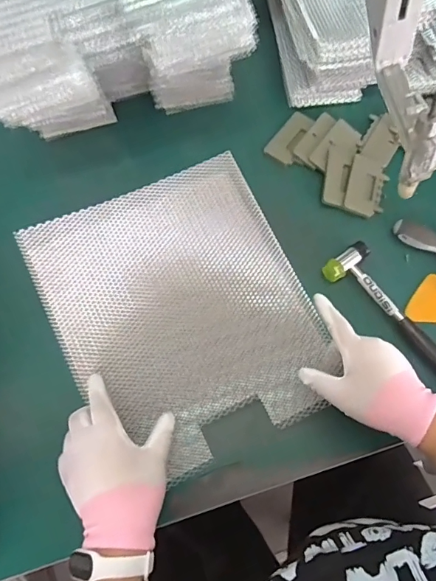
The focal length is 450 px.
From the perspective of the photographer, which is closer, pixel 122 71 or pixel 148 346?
pixel 148 346

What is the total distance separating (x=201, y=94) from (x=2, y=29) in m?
0.26

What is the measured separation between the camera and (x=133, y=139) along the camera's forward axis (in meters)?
0.67

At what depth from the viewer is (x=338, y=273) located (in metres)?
0.55

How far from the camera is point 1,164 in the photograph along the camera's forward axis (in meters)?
0.67

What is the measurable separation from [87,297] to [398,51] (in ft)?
1.30

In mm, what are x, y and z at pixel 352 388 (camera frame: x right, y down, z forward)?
(135, 98, 442)

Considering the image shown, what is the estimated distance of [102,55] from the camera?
1.653 feet

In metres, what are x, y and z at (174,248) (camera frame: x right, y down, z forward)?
(-0.051, -0.049, 0.557)

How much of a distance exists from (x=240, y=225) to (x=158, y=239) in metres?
0.10

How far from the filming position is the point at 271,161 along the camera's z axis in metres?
0.64

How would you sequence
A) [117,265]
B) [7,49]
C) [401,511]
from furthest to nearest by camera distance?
[401,511] > [117,265] > [7,49]

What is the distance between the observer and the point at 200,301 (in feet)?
1.80

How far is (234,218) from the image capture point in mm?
560

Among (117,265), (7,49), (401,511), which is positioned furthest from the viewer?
(401,511)

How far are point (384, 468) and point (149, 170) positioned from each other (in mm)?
548

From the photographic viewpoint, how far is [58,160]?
2.192ft

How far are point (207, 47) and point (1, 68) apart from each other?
0.20 metres

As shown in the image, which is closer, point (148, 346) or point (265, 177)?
point (148, 346)

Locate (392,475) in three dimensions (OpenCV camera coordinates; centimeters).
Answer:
(25.3, 27.0, 62.9)

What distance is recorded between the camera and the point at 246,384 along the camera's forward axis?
520mm

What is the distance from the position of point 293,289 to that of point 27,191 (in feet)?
1.27

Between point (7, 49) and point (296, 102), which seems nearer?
point (7, 49)
